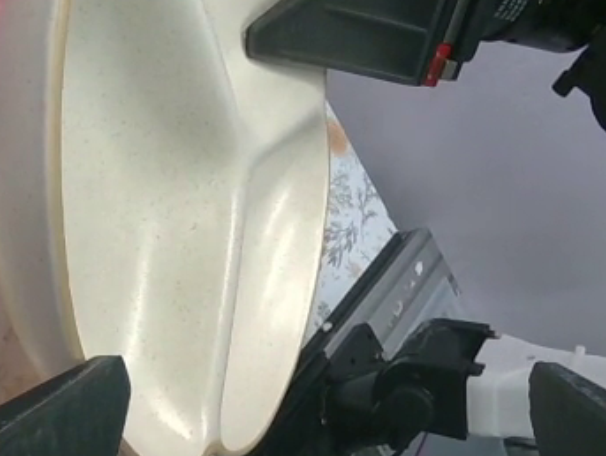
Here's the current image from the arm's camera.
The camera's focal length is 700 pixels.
Pick the farther one: the spot at pixel (x=82, y=350) or the spot at pixel (x=317, y=53). -> spot at pixel (x=317, y=53)
Tell me how far into the scene the spot at pixel (x=230, y=372) sits, measured from the camera. In cm, please. Just the number. -> 25.4
Need depth of the spot at pixel (x=433, y=370) from the camera. In cm, please. Just the number. -> 48.2
Could you estimate how far the spot at pixel (x=472, y=343) is from the camera in cm? Just the number. -> 50.0
The spot at pixel (x=230, y=170) to the spot at pixel (x=82, y=350), how far in cm? Just the number. -> 9.4
quick check: the spot at pixel (x=37, y=159) or the spot at pixel (x=230, y=170) closer to cam? -> spot at pixel (x=37, y=159)
